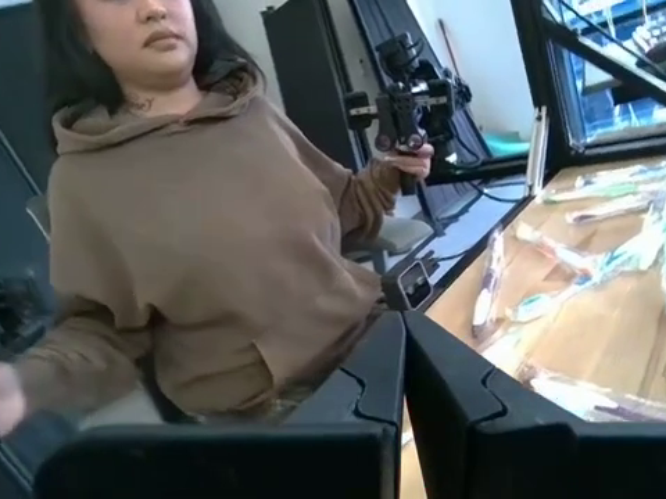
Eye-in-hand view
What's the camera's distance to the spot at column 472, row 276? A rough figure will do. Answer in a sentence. Along the camera's viewing axis, the spot at column 472, row 276 is 0.50 m out.
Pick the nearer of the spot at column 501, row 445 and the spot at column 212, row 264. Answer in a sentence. Of the spot at column 501, row 445 and the spot at column 212, row 264, the camera is closer to the spot at column 501, row 445.
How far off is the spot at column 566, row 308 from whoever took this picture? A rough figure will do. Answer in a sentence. The camera is separated from the spot at column 566, row 308 by 0.39 m.
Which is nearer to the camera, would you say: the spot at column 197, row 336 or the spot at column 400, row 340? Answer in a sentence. In this photo, of the spot at column 197, row 336 and the spot at column 400, row 340, the one closer to the camera is the spot at column 400, row 340.
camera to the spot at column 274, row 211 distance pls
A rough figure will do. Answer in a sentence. Seen from the camera, the spot at column 274, row 211 lies at a depth of 0.56 m.
